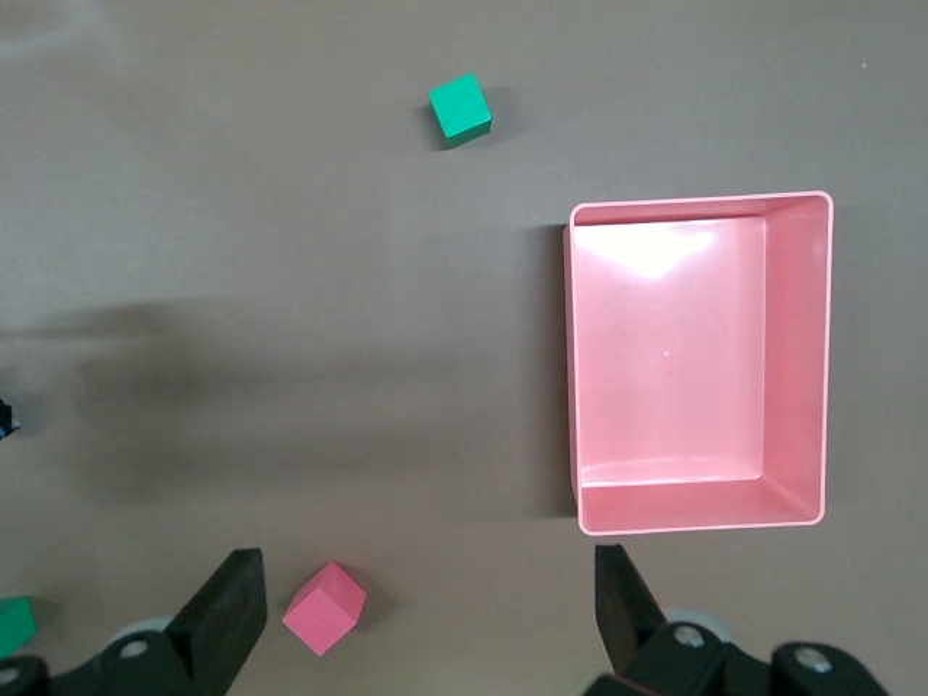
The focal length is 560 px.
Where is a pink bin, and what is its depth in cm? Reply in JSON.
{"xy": [701, 296], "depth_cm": 62.0}
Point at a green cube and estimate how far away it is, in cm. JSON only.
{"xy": [461, 112], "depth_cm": 56.4}
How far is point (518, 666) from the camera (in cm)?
68.4
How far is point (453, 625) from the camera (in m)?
0.678
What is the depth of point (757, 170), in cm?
60.1
